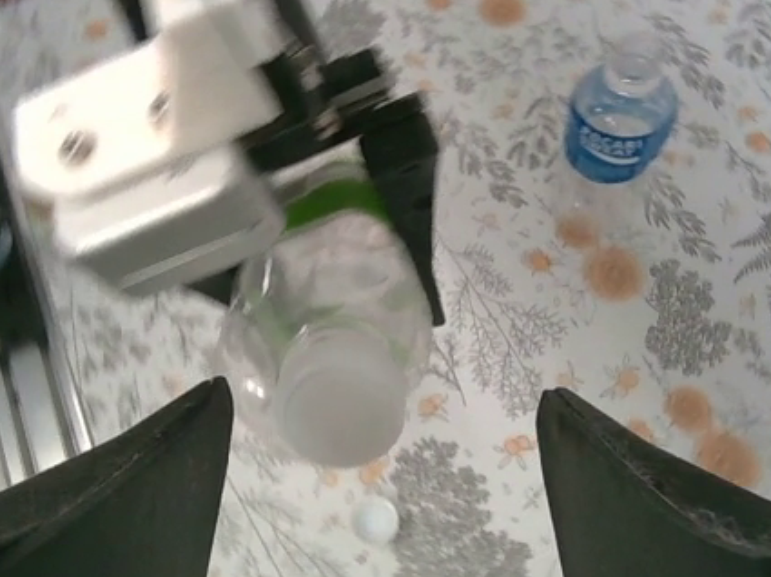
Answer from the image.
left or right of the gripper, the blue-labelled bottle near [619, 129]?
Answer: Pretty sure it's right.
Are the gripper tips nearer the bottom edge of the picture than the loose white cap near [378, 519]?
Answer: No.
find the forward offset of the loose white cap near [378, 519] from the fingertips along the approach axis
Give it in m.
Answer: Close to 0.109 metres.
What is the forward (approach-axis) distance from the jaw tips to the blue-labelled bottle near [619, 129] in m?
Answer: About 0.266 metres, forward only.
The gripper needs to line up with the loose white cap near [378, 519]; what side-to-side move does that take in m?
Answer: Should be 0.007 metres left.
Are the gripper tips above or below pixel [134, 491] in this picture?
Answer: In the picture, the gripper tips are above pixel [134, 491].
